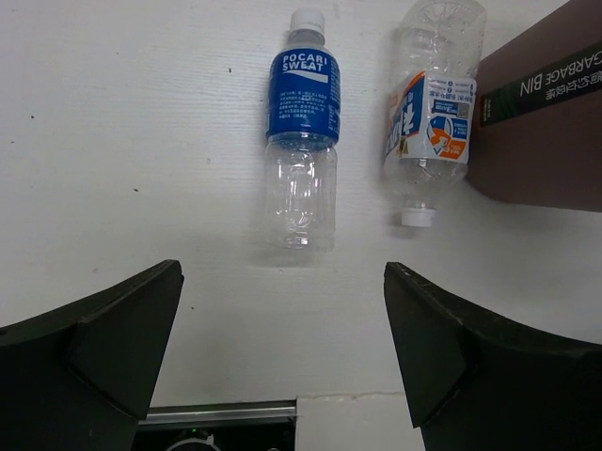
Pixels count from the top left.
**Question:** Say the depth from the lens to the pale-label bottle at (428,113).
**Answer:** 30.4 cm.

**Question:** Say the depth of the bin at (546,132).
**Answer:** 24.7 cm.

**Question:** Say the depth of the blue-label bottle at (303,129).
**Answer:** 29.2 cm.

